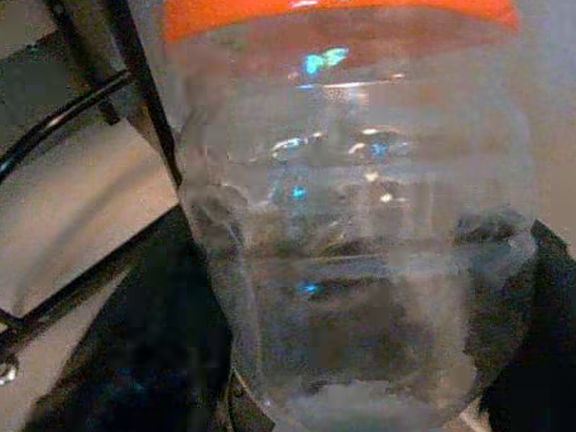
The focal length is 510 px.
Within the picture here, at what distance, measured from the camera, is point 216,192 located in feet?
0.222

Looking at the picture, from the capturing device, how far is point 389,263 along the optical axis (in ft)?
0.212

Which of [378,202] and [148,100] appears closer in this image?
[378,202]

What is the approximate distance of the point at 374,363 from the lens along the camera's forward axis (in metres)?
0.068

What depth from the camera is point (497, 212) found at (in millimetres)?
67

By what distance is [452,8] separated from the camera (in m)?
0.060

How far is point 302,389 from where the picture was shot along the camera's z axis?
71 mm

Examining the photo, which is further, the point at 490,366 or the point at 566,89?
the point at 566,89

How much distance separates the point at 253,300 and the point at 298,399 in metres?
0.016

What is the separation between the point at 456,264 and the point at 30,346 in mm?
782

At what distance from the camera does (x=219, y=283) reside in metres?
0.070

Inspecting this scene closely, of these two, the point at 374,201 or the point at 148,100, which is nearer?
the point at 374,201

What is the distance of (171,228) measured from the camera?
75 millimetres

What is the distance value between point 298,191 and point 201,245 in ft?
0.054

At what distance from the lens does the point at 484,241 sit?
0.217 ft

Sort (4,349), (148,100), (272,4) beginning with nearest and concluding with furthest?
1. (272,4)
2. (148,100)
3. (4,349)

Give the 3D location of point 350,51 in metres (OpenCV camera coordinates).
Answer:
(0.007, -0.020, 0.060)

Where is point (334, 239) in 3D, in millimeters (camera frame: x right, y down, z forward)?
(6, 3, 64)

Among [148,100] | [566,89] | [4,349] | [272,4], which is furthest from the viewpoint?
[4,349]

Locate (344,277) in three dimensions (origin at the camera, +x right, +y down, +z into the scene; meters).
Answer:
(0.007, 0.008, 0.065)

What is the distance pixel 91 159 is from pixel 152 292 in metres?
0.812

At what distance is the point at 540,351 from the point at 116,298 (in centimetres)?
5.5
